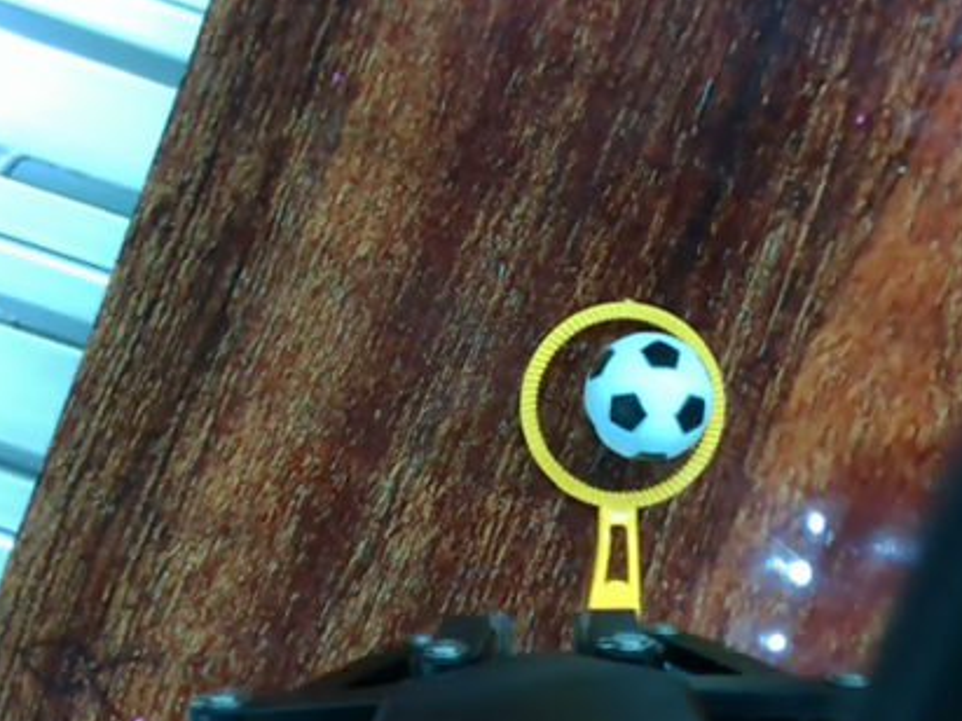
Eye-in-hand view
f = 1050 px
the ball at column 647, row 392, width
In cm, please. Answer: 3.3 centimeters
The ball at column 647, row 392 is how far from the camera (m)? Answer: 0.278 meters
